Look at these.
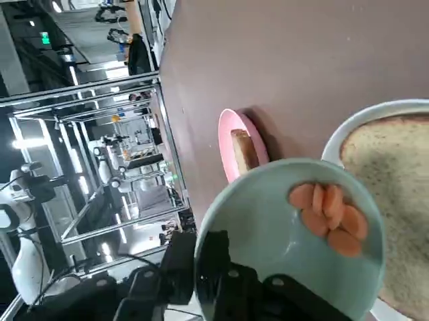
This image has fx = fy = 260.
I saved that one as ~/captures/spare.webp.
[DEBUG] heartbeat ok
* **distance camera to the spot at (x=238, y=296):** 0.09 m
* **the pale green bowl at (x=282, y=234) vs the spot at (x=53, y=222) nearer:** the pale green bowl at (x=282, y=234)
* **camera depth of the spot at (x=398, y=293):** 0.18 m
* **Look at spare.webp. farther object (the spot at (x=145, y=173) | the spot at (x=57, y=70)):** the spot at (x=57, y=70)
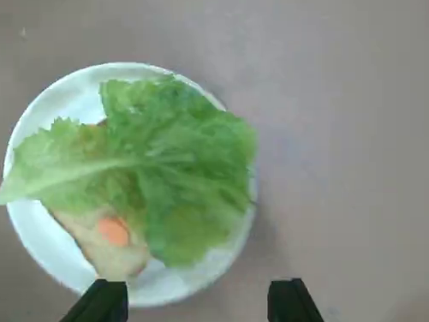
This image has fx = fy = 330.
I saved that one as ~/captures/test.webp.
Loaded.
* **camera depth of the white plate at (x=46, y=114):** 0.24 m
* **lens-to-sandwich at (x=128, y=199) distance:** 0.22 m
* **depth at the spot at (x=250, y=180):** 0.24 m
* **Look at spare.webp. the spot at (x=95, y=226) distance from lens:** 5.71 m
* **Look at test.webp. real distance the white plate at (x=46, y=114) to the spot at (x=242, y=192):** 0.15 m
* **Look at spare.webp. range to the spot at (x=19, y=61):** 3.90 m
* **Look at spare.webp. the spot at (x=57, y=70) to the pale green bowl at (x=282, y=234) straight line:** 5.73 m
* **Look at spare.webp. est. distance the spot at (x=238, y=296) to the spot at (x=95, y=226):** 6.37 m
